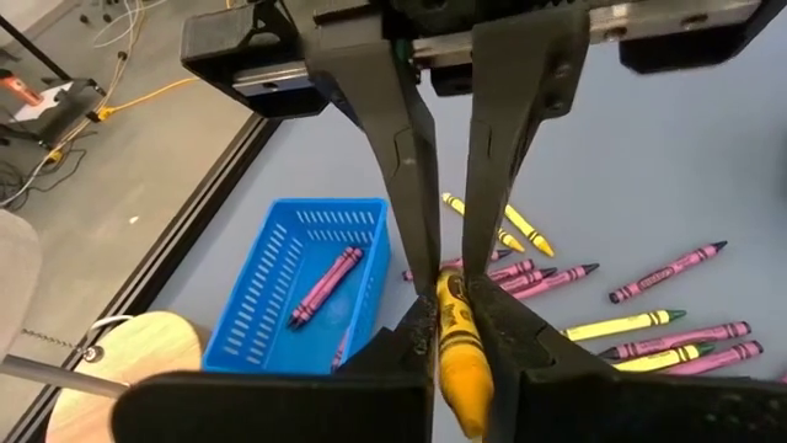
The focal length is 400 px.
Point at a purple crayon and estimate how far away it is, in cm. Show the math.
Pixel: (701, 254)
Endpoints: (612, 299), (726, 241)
Span in the image = sqrt((726 - 612)**2 + (299 - 241)**2) = 128 px
Actual span ~ 9.2 cm
Depth = focal length * actual span / span in the image = 400 * 9.2 / 128 = 28.7 cm
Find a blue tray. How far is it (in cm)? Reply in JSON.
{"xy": [312, 227], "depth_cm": 37.1}
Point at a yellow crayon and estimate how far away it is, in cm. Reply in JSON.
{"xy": [509, 240], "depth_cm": 33.1}
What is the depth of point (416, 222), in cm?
12.4
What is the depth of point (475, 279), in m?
0.100
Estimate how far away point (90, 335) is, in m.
0.386
